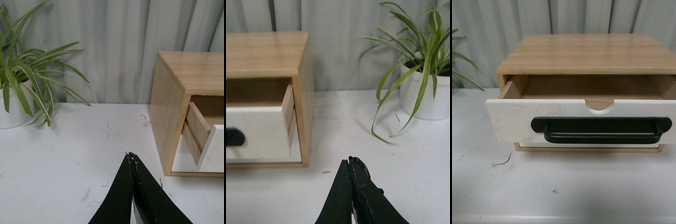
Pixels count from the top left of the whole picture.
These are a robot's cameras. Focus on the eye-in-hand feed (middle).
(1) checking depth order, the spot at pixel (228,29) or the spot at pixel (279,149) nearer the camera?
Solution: the spot at pixel (279,149)
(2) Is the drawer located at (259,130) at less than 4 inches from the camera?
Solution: no
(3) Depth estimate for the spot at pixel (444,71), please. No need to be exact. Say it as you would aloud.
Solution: twenty-one inches
